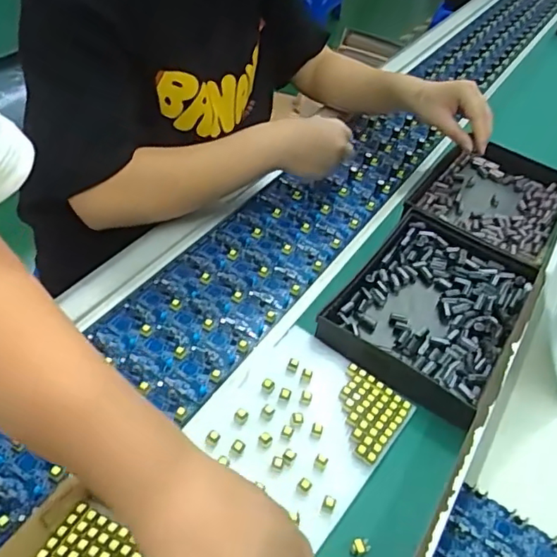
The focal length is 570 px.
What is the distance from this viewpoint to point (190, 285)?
0.602m

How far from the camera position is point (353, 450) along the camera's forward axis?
463 millimetres

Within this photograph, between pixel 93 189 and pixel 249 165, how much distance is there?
0.170m

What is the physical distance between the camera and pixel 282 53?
2.817ft

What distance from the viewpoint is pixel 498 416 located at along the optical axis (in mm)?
643

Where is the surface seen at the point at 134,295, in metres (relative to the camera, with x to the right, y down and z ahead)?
(-0.149, 0.017, 0.586)

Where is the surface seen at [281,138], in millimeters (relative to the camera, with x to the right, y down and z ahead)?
(4, -155, 630)

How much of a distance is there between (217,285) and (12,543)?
1.001 ft

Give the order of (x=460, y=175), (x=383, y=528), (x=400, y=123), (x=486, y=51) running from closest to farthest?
(x=383, y=528) → (x=460, y=175) → (x=400, y=123) → (x=486, y=51)

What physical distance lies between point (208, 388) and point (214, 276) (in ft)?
0.464

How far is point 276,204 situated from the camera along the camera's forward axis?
71.7cm

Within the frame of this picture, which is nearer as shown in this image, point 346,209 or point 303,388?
point 303,388

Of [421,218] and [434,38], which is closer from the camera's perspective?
[421,218]

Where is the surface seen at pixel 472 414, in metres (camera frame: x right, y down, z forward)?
(0.166, 0.117, 0.487)

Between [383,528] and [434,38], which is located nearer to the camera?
[383,528]

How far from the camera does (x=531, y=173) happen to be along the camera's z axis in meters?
0.771

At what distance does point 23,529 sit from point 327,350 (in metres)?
0.285

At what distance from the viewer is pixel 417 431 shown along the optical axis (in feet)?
1.630

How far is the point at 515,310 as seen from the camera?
0.581m

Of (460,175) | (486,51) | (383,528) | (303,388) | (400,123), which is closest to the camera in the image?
(383,528)

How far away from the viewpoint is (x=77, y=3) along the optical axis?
557mm

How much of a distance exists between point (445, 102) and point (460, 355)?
336 millimetres

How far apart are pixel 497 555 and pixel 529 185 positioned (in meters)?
0.468
